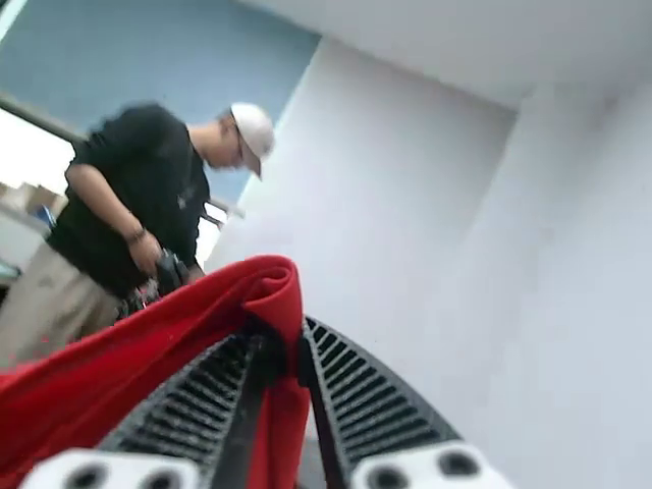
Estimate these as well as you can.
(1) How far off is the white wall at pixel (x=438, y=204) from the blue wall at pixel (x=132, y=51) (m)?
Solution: 1.68 m
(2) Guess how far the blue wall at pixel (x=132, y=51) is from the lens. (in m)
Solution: 2.30 m
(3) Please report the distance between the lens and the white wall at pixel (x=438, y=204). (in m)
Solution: 2.20 m
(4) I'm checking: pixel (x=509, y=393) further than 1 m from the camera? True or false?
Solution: True
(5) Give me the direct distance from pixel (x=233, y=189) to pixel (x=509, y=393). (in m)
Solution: 1.40 m
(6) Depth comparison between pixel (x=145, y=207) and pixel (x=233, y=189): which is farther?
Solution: Pixel (x=233, y=189)
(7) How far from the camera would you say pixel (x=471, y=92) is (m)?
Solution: 2.31 m
